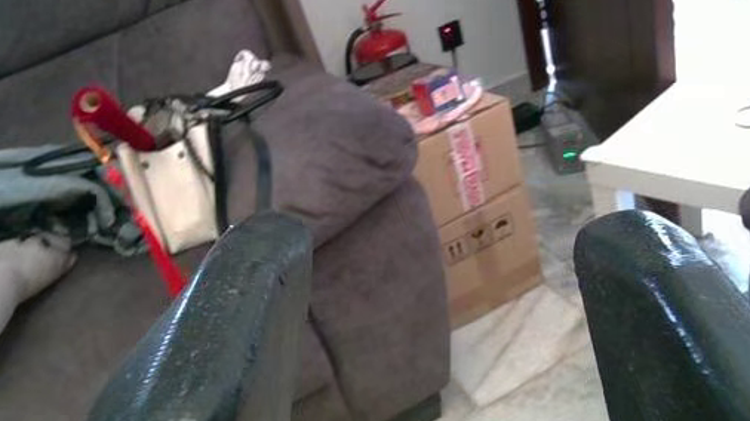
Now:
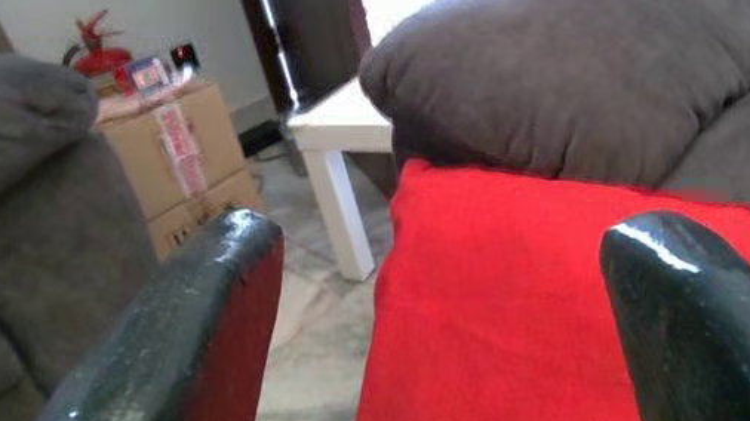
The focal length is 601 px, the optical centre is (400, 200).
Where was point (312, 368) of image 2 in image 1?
[573, 408]
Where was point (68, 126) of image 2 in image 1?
[397, 176]
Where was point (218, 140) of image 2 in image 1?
[501, 156]
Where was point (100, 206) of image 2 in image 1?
[408, 243]
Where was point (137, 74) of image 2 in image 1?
[435, 92]
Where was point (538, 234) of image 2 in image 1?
out of view
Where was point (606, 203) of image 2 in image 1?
out of view
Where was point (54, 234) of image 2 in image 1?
[369, 266]
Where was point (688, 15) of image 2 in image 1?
out of view
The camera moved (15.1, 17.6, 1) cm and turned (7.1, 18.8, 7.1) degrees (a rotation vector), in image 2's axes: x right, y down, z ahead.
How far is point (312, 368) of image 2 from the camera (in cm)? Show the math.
Same point in image 1: (573, 408)
Lens distortion: small
Corrected for the turn = (573, 408) rotated by (-7.1, -18.8, -7.1) degrees = (404, 473)
Parallax in y = 473 - 368 = 105 px
Pixels from centre = 473 - 200 = 273 px
Depth = (focal length * move down - pixels from centre * move ahead) / parallax = (601 * 17.6 - 273 * 1) / 105 = (10577.6 - 273) / 105 = 10304.6 / 105 = 98.1 cm
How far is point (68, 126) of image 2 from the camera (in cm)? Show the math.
Same point in image 1: (397, 176)
Lens distortion: small
Corrected for the turn = (397, 176) rotated by (-7.1, -18.8, -7.1) degrees = (194, 265)
Parallax in y = 265 - 126 = 139 px
Pixels from centre = 265 - 200 = 65 px
Depth = (focal length * move down - pixels from centre * move ahead) / parallax = (601 * 17.6 - 65 * 1) / 139 = (10577.6 - 65) / 139 = 10512.6 / 139 = 75.6 cm
